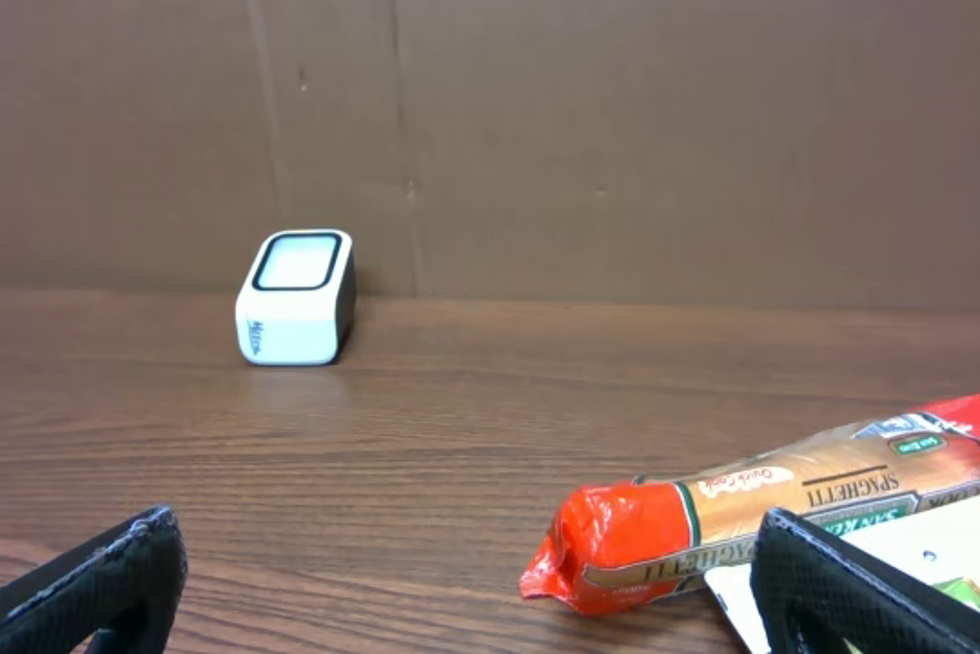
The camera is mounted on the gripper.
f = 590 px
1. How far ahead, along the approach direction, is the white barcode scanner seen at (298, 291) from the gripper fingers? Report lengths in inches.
16
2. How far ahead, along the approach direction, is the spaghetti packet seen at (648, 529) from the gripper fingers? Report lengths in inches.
5
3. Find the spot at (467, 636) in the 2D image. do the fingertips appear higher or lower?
higher
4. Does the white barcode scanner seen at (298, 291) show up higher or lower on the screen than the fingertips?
higher
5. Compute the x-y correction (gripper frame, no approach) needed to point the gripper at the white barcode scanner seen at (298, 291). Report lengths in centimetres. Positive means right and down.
-15, 12
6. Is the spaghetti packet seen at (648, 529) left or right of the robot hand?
right
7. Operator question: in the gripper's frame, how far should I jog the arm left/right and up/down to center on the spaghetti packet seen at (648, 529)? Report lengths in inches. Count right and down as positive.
3, 5
